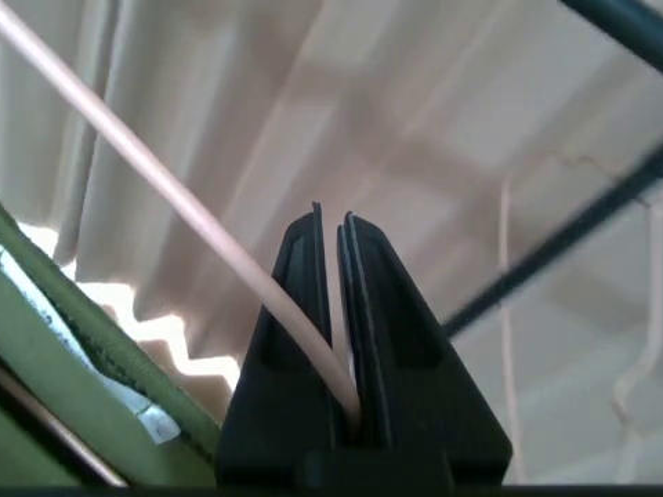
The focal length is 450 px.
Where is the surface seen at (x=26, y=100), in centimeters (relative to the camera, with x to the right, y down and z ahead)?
(-57.0, -27.9, 78.9)

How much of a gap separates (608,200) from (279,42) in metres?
0.473

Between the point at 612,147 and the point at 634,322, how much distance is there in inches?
12.85

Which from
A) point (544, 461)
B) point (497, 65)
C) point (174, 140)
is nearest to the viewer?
point (497, 65)

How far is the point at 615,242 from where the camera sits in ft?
2.222

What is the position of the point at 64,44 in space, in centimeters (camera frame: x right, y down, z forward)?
(-44.2, -33.7, 70.1)

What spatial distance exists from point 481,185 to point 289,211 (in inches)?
12.93

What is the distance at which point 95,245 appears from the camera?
1.025 metres

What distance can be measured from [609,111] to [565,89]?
60mm

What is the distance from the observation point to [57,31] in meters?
0.682

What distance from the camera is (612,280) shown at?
71.7 cm

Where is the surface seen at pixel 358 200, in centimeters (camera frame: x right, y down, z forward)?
(4.4, -7.9, 75.3)

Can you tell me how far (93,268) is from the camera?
1.093 metres

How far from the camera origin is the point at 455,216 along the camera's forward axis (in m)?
0.717

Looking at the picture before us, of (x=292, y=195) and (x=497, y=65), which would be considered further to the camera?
(x=292, y=195)

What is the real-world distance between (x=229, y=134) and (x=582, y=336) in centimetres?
70.0

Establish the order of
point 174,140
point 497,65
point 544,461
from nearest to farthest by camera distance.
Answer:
point 497,65
point 174,140
point 544,461

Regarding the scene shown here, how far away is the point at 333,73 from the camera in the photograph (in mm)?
636

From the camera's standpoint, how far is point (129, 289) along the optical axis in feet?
3.627

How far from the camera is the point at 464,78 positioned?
0.583 meters

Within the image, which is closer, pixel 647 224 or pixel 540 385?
pixel 647 224

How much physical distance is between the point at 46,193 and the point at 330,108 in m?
0.708
